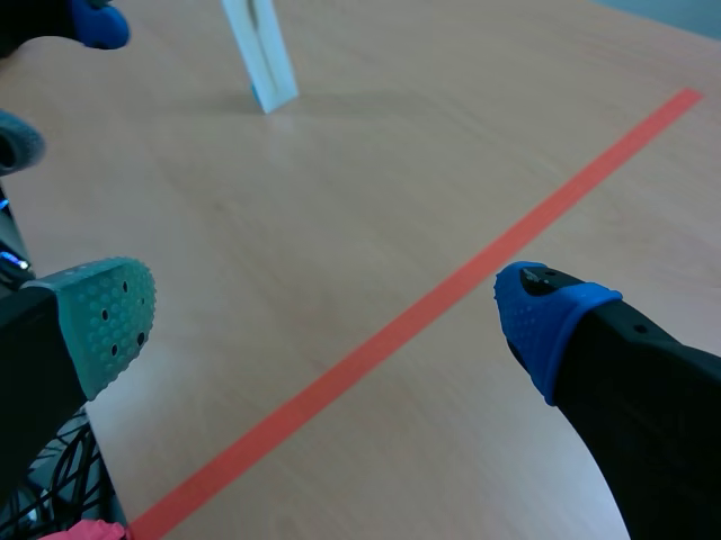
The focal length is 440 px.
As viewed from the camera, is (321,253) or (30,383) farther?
(321,253)

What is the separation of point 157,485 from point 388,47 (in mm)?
518

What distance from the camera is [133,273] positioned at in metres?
0.106

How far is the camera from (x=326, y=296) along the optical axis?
35.4cm

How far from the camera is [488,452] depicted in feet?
0.895

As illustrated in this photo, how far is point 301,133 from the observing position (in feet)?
1.557

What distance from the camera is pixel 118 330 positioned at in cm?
10.1

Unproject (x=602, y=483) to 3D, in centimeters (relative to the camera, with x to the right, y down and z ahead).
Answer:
(13.7, 12.6, 25.5)

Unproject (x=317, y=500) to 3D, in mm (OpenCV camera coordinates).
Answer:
(-31, 144, 271)

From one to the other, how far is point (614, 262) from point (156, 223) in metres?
0.409

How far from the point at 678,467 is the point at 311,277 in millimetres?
317

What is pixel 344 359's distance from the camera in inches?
12.66

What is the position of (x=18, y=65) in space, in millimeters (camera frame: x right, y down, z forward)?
(-537, -312, 669)

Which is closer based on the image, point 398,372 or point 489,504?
point 489,504

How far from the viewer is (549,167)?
1.304ft

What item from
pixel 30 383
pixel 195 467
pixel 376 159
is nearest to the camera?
pixel 30 383

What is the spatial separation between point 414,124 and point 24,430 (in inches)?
16.98

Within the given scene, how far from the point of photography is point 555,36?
1.669ft

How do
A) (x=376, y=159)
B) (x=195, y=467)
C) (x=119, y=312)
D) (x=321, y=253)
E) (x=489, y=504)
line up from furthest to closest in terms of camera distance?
(x=376, y=159) → (x=321, y=253) → (x=195, y=467) → (x=489, y=504) → (x=119, y=312)

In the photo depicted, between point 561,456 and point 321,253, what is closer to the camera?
point 561,456

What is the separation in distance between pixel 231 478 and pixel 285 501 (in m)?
0.040

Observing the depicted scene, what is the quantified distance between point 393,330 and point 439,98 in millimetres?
277

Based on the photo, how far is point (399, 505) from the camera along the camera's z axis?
0.263 meters
